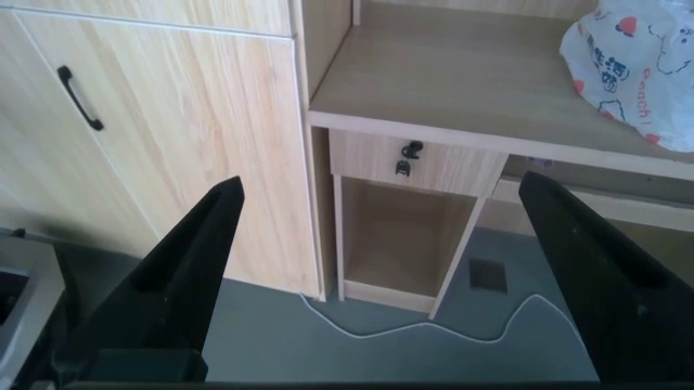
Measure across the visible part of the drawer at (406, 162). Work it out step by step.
Real size ≈ 28.1 cm
Edge pixels: (331, 153), (499, 175)
Apparent size = sqrt((499 - 331)^2 + (175 - 153)^2) = 169 px
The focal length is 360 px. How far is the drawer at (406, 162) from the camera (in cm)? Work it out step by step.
Distance = focal length * real size / apparent size = 360 * 28.1 / 169 = 59.9 cm
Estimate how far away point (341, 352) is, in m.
0.972
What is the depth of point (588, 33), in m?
0.588
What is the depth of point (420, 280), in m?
0.983
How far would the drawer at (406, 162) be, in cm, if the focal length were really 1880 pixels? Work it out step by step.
Distance = focal length * real size / apparent size = 1880 * 28.1 / 169 = 312.6 cm
